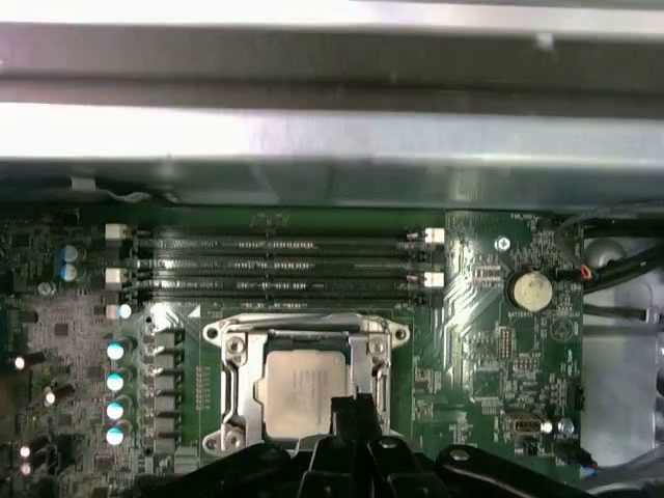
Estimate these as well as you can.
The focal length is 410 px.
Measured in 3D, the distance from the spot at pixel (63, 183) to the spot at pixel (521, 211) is 201 mm.
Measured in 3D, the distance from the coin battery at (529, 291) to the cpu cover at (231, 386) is 155 mm.
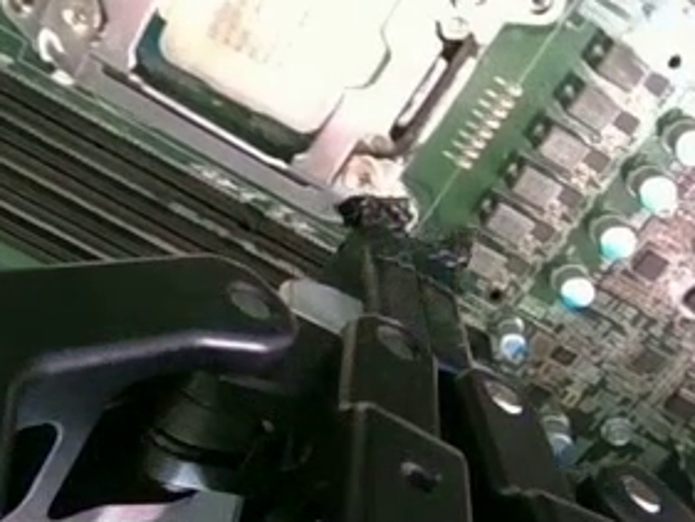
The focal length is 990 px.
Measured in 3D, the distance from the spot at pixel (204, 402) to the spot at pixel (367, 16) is 119 mm.
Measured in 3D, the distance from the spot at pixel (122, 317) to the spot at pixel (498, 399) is 51 mm.
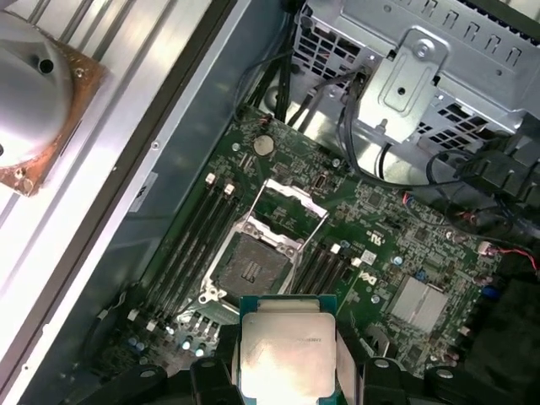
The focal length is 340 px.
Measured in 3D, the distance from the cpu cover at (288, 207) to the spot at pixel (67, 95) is 248 mm.
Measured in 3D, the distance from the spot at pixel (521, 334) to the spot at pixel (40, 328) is 341 mm.
